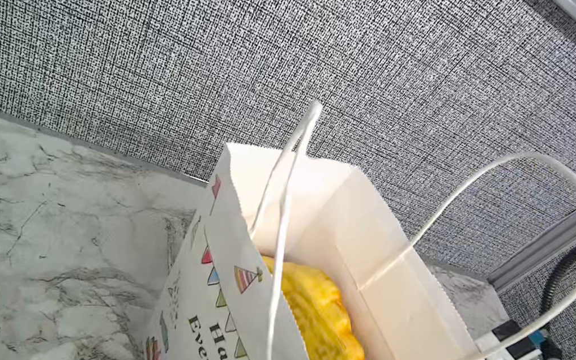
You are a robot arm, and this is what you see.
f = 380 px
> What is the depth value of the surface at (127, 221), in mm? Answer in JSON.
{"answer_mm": 478}
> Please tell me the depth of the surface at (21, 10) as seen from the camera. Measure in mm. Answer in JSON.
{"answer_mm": 446}
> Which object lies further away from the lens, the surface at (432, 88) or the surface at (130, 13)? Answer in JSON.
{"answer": "surface at (432, 88)"}
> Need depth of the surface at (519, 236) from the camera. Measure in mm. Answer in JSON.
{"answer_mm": 854}
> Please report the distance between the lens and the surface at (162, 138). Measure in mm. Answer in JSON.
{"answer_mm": 577}
